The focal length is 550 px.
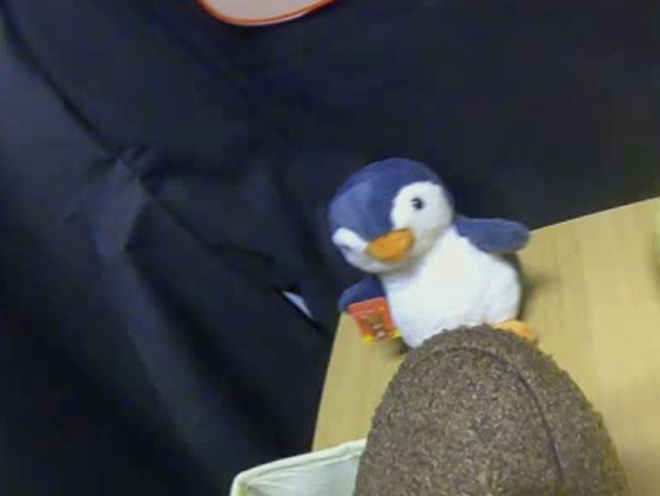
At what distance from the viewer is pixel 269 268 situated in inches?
36.60

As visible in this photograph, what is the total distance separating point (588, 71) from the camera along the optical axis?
54.0 centimetres

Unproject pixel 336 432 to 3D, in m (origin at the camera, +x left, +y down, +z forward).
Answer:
(0.001, 0.213, 0.552)

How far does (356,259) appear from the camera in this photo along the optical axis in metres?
0.462

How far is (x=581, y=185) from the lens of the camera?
64.8cm

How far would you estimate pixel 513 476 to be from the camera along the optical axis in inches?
4.55

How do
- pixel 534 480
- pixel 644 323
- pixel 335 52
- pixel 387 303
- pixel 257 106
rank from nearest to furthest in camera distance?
pixel 534 480 < pixel 644 323 < pixel 387 303 < pixel 335 52 < pixel 257 106

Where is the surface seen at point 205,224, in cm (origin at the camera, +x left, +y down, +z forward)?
(20.3, -5.2, 87.5)

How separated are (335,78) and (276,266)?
378 millimetres

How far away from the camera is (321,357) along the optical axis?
0.978 meters

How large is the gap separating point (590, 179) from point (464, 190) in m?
0.169

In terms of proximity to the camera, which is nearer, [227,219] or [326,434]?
[326,434]

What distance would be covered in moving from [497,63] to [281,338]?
601mm

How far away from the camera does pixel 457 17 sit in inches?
21.85

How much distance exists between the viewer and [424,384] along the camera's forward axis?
0.153 metres

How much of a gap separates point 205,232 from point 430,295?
51.4cm

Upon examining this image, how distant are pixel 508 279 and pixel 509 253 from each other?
0.033m

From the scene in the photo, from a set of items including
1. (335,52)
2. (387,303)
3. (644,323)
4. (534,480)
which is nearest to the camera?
(534,480)

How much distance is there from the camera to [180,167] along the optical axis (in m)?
0.848

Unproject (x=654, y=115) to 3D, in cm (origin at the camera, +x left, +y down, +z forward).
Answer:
(-33.6, -19.2, 53.8)

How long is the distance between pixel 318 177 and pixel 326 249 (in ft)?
0.516

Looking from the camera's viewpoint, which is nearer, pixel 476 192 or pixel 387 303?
pixel 387 303

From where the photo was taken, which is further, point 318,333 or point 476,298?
point 318,333
